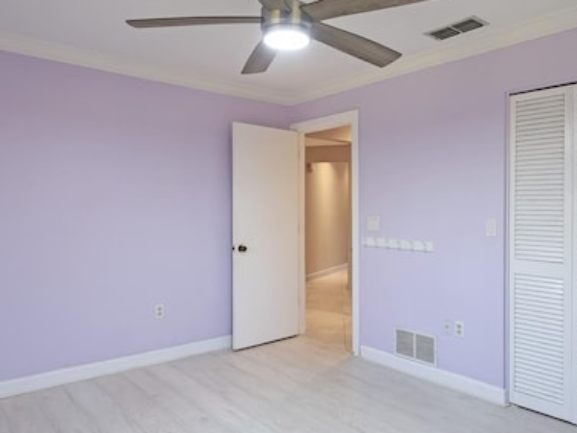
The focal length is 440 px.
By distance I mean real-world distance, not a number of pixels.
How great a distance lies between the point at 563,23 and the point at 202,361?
11.6ft

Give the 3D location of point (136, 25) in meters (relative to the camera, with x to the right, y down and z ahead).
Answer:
(-0.67, -0.84, 1.97)

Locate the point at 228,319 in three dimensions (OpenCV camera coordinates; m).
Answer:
(-0.56, 0.96, 4.17)

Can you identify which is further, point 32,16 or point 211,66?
point 211,66

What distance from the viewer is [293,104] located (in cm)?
459

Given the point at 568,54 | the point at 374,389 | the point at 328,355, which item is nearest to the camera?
the point at 568,54

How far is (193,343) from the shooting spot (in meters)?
3.95

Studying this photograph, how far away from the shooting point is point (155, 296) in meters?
3.74

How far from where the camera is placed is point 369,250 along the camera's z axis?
3804 mm

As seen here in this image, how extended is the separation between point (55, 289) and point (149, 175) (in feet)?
3.67

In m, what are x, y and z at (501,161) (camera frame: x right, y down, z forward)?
(1.41, -0.37, 2.93)

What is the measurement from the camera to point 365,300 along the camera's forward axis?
385cm

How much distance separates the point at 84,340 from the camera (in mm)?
3395

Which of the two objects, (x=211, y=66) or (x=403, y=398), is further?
(x=211, y=66)

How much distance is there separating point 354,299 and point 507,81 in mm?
2097

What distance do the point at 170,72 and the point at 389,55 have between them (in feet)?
7.25

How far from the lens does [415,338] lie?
3431mm

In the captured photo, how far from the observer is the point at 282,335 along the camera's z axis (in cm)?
434

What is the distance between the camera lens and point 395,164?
3567 mm

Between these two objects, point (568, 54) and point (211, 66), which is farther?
point (211, 66)

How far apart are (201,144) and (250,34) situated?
1.31 metres

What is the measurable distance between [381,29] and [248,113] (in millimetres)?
1789

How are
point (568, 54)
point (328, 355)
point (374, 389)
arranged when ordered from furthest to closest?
point (328, 355) → point (374, 389) → point (568, 54)
